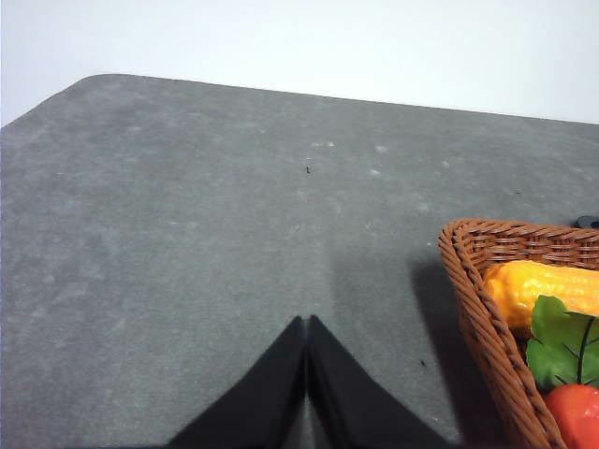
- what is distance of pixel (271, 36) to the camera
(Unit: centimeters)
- 67.7 centimeters
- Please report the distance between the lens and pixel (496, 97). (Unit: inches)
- 29.0 inches
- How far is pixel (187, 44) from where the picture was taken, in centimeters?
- 68.1 centimeters
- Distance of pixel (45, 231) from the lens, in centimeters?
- 34.0 centimeters
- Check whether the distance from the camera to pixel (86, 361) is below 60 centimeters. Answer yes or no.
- Yes
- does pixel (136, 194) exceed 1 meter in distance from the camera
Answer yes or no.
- No
